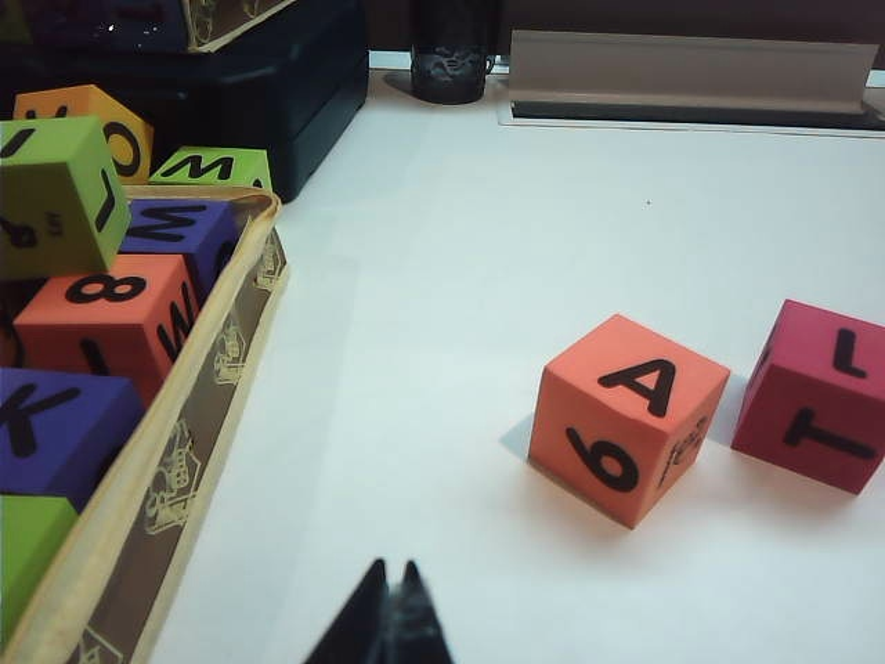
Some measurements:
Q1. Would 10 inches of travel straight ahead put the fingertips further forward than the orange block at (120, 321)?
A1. Yes

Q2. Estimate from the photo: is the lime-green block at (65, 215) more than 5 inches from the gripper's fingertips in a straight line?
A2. Yes

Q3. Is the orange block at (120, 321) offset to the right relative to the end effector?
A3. No

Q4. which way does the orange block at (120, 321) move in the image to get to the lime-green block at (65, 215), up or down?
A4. up

